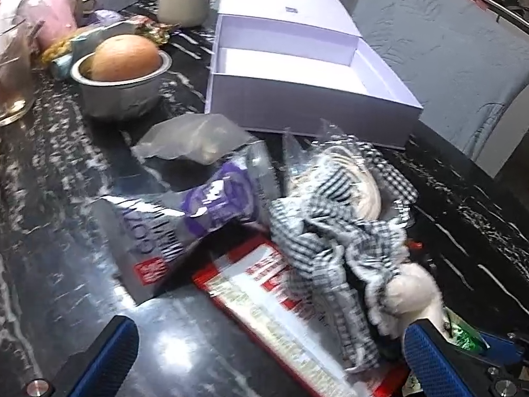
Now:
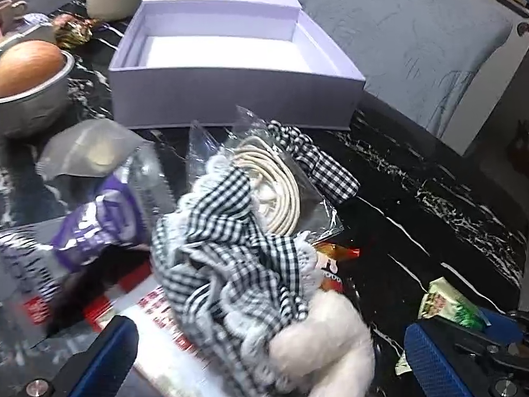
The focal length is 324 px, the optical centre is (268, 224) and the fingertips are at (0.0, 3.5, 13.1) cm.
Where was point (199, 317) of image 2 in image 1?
[330, 269]
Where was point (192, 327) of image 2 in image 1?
[323, 277]
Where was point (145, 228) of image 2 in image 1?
[258, 208]
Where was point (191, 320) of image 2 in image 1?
[323, 272]
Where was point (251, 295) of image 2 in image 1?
[366, 257]
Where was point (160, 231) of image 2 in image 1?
[281, 209]
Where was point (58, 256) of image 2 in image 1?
[187, 221]
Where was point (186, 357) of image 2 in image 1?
[290, 316]
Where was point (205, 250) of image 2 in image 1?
[329, 222]
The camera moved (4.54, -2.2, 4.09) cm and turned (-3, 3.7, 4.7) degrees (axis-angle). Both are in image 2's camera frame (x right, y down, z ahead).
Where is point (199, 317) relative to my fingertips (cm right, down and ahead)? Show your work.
Same point in image 1: (330, 269)
Lens distortion: small
Corrected for the turn = (330, 269) rotated by (3, -3.7, -4.7) degrees = (311, 247)
Shift in x = 311 - 199 = 112 px
Pixels from centre = 311 - 268 = 43 px
Depth = (focal length * move right - pixels from centre * move ahead) / shift = (324 * 4.54 - 43 * 4.09) / 112 = (1470.96 - 175.87) / 112 = 1295.09 / 112 = 11.6 cm
Right of the camera ~ -2.6 cm
Down from the camera ~ 3.4 cm
Offset = (right, down, depth) - fingertips = (-2.6, 3.4, 11.6) - (0.0, 3.5, 13.1) = (-2.6, -0.1, -1.5) cm
If I closed now, would that point be between the fingertips? maybe
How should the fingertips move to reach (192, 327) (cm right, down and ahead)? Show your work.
Same point in image 1: (323, 277)
Lens distortion: small
Corrected for the turn = (323, 277) rotated by (3, -3.7, -4.7) degrees = (305, 256)
Shift in x = 305 - 192 = 113 px
Pixels from centre = 305 - 268 = 37 px
Depth = (focal length * move right - pixels from centre * move ahead) / shift = (324 * 4.54 - 37 * 4.09) / 113 = (1470.96 - 151.33) / 113 = 1319.63 / 113 = 11.7 cm
Right of the camera ~ -2.9 cm
Down from the camera ~ 3.9 cm
Offset = (right, down, depth) - fingertips = (-2.9, 3.9, 11.7) - (0.0, 3.5, 13.1) = (-2.9, 0.4, -1.4) cm
If I closed now, would that point be between the fingertips? maybe
